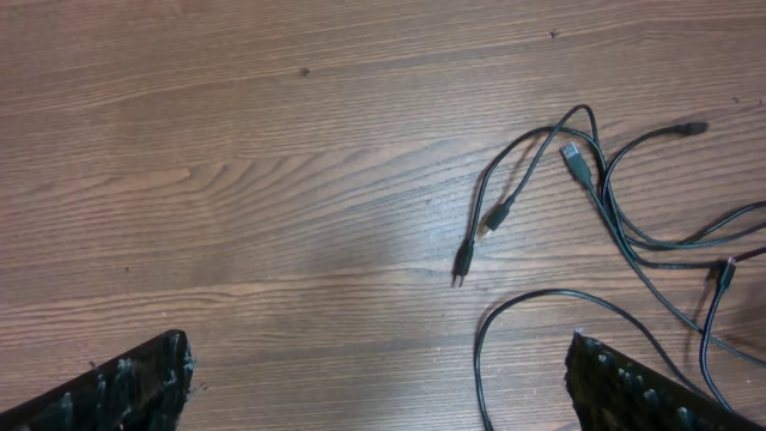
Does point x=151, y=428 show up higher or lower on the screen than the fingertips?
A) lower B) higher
A
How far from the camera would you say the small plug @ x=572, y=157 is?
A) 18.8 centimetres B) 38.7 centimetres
B
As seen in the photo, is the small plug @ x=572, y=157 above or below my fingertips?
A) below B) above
B
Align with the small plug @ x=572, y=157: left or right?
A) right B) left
A
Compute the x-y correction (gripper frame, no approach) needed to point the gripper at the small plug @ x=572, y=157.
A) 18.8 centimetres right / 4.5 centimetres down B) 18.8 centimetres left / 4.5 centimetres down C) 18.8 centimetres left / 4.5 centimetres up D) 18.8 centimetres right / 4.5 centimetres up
A
